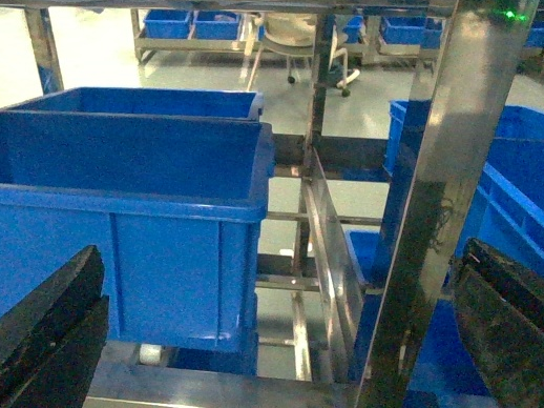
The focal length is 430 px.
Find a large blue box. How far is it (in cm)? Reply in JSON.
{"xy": [89, 100], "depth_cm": 105.2}
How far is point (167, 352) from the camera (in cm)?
43.8
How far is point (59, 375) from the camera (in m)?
0.08
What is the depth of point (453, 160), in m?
0.24
